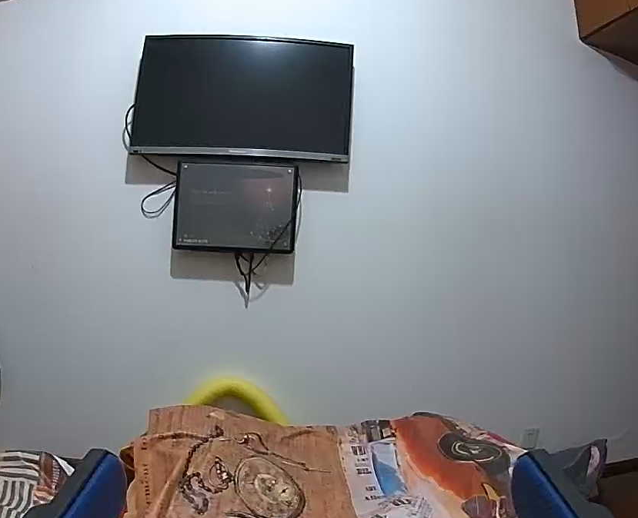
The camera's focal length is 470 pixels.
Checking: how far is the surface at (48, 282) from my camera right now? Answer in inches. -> 58.6in
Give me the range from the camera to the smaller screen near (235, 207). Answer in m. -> 1.511m
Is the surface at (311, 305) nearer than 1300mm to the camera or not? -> No
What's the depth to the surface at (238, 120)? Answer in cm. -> 151.5cm
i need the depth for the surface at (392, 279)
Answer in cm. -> 166.7cm
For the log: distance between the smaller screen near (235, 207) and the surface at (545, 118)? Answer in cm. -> 130.3cm
